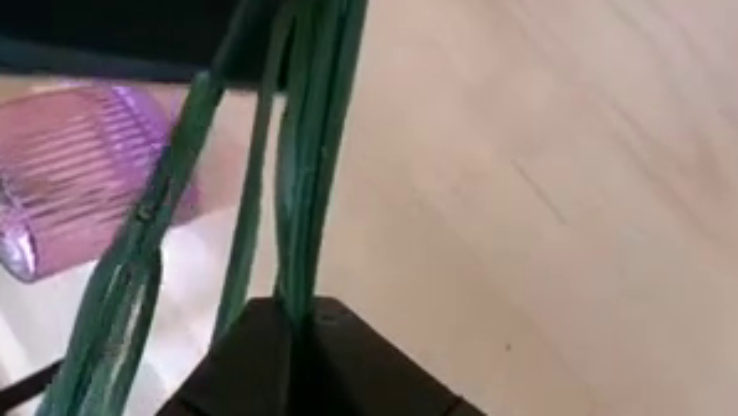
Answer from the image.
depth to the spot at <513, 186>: 20.1 cm
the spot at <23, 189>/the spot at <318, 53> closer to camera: the spot at <318, 53>
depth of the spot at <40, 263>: 25.0 cm
